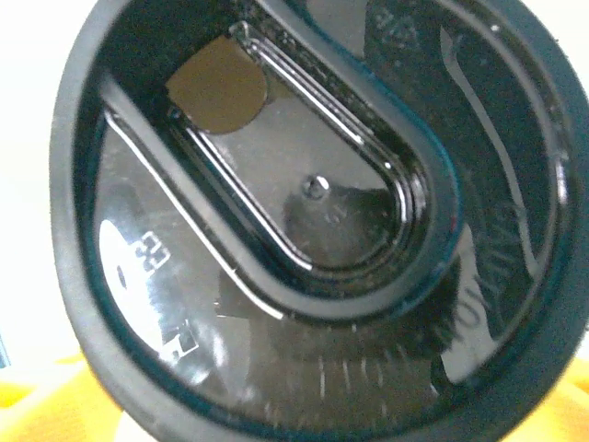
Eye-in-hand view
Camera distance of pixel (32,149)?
About 18.1 cm.
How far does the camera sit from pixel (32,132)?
About 18.2 cm.
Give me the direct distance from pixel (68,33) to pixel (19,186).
About 8.4 cm.
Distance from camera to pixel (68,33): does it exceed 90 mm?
Yes.
